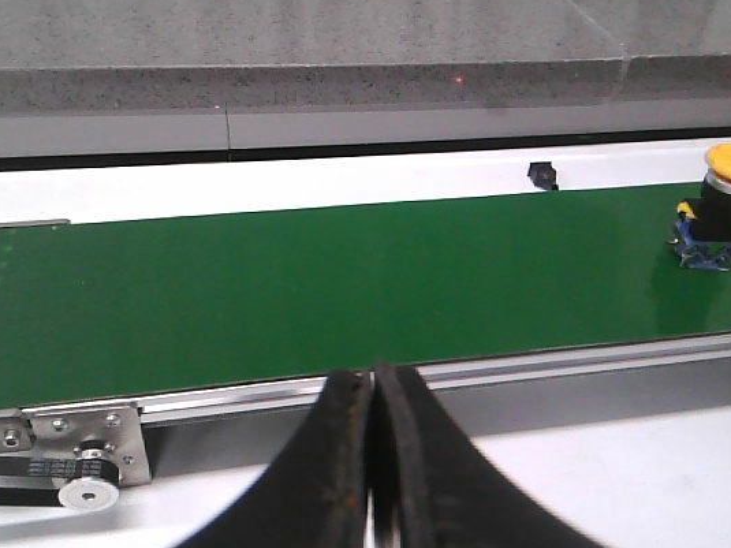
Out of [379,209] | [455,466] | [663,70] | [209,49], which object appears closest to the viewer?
[455,466]

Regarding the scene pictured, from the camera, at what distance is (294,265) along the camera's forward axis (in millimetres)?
419

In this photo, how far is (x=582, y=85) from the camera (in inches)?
25.05

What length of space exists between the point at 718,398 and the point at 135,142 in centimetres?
51.3

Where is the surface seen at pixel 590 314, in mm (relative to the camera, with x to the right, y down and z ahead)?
(133, 24, 397)

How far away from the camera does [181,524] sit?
0.362 metres

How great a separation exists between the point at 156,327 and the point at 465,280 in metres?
0.184

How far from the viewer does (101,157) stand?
0.619 m

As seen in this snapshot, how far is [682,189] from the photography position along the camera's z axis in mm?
499

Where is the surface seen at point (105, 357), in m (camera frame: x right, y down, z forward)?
(-0.137, 0.044, 0.356)

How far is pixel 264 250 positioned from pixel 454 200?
145 mm

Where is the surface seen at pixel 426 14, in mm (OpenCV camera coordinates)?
(64, -269, 689)

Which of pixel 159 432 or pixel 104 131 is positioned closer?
pixel 159 432

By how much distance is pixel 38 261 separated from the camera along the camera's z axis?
411 mm

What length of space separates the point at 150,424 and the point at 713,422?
1.111 feet

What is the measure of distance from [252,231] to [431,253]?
0.119 meters

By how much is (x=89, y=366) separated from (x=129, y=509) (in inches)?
3.21

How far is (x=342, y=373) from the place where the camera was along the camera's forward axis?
4.72 inches

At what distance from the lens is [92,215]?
0.561m

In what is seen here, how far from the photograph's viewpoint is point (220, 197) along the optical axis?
590 millimetres

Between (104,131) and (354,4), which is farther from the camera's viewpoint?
(354,4)

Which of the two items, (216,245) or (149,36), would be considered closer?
(216,245)

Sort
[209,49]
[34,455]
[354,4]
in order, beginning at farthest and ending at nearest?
[354,4] > [209,49] > [34,455]
